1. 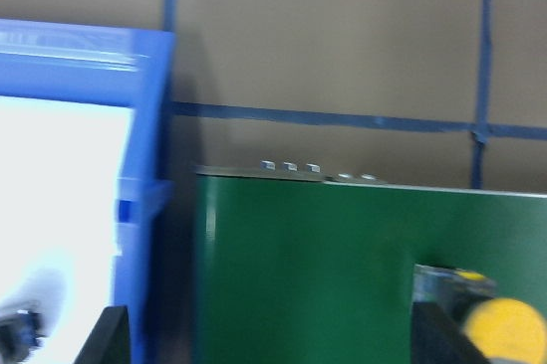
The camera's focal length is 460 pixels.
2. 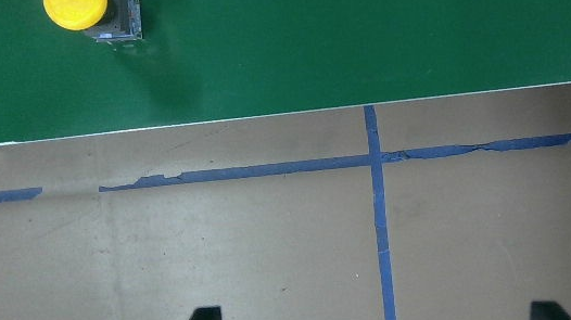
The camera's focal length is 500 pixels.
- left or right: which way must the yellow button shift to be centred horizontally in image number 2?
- right
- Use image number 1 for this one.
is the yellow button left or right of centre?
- right
